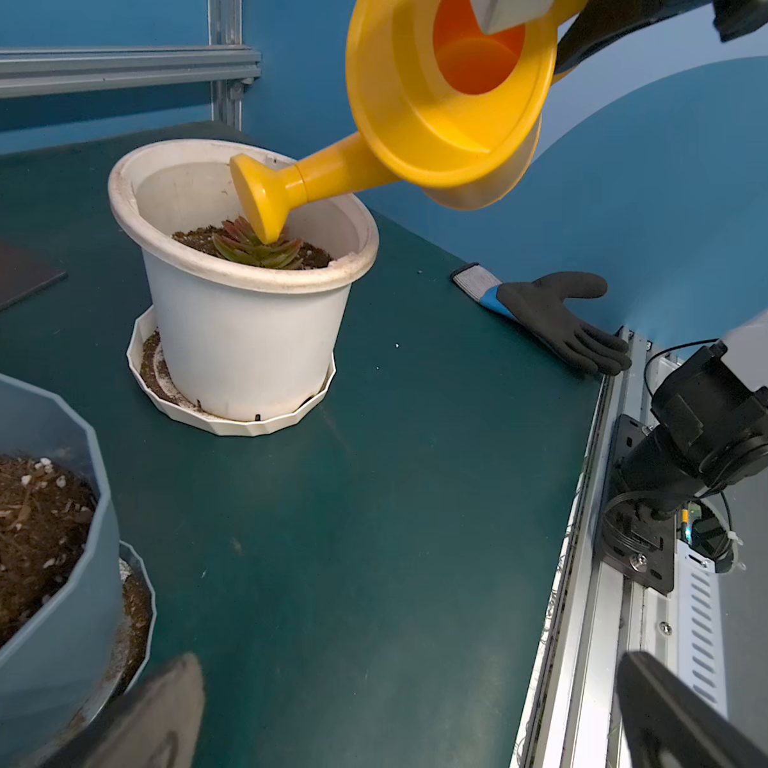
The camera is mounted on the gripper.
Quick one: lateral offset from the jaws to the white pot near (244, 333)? Left by 10.5 cm
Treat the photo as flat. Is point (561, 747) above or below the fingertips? Below
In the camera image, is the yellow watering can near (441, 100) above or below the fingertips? Above
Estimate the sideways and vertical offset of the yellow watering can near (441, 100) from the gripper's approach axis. Right by 1.4 cm / up by 12.0 cm
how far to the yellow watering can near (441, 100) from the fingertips 21.1 cm
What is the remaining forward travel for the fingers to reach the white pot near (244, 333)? 20.1 cm
